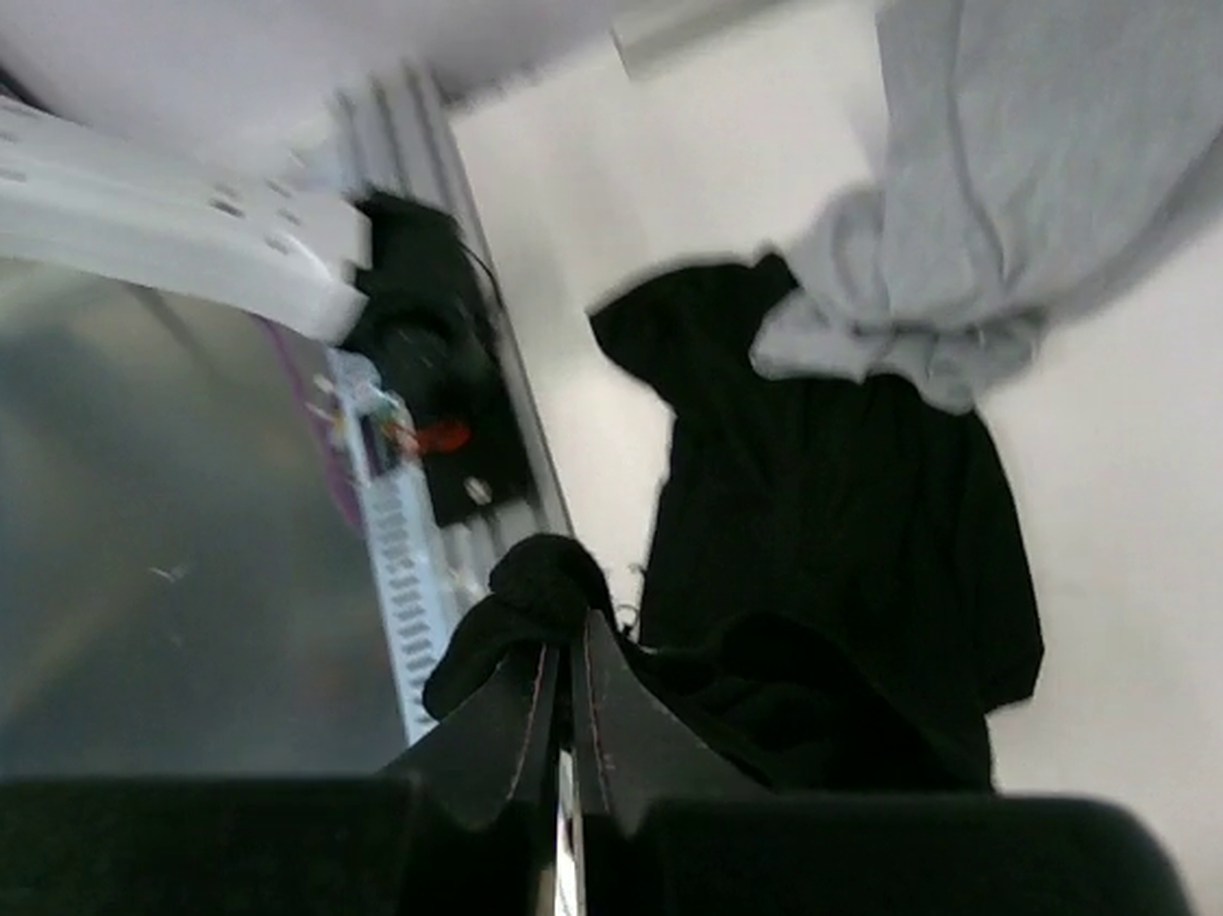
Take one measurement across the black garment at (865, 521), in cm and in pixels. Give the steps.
True span ≈ 19.1 cm
Edges: (650, 553), (1010, 500)
Span in the image = √((1010 − 650)² + (553 − 500)²) = 364 px
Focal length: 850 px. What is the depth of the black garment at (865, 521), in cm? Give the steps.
Depth = focal length × true span / span in the image = 850 × 19.1 / 364 = 44.6 cm
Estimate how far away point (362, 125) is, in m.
0.68
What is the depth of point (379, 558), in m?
0.54
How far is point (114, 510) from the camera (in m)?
0.62
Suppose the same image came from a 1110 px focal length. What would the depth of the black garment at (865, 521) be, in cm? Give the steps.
Depth = focal length × true span / span in the image = 1110 × 19.1 / 364 = 58.2 cm
